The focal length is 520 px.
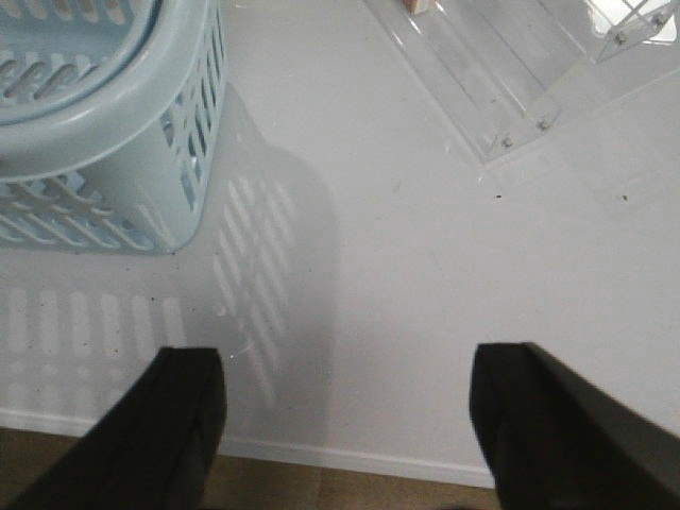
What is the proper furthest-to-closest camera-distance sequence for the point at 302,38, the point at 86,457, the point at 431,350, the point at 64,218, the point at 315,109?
the point at 302,38 > the point at 315,109 > the point at 431,350 > the point at 64,218 > the point at 86,457

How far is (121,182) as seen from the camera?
23.5 centimetres

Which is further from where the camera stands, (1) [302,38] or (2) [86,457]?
(1) [302,38]

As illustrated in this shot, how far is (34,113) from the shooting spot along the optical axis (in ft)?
0.544

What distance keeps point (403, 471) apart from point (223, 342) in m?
0.130

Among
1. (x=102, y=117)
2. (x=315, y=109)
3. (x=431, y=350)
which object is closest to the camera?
(x=102, y=117)

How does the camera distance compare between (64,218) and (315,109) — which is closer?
(64,218)

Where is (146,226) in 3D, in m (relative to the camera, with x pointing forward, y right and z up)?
(0.290, -0.105, 0.009)

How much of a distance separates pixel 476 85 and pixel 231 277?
0.236m

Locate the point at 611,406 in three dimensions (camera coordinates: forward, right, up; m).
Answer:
(0.084, 0.044, -0.026)

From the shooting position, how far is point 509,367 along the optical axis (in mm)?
102

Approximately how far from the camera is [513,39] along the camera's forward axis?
0.422 metres

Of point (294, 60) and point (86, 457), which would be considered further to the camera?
point (294, 60)

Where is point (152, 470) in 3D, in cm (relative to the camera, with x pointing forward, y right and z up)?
(7.5, -2.6, -3.3)

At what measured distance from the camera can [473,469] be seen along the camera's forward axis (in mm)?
301

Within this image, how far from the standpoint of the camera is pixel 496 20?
1.409 feet

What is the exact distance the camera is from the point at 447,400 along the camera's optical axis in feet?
1.033

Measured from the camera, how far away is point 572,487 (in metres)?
0.075

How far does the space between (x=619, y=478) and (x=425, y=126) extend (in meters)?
0.340

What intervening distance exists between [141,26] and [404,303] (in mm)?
222

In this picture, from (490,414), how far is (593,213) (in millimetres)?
307

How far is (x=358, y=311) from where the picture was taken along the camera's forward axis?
0.335 metres

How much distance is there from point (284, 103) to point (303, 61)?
0.140 ft
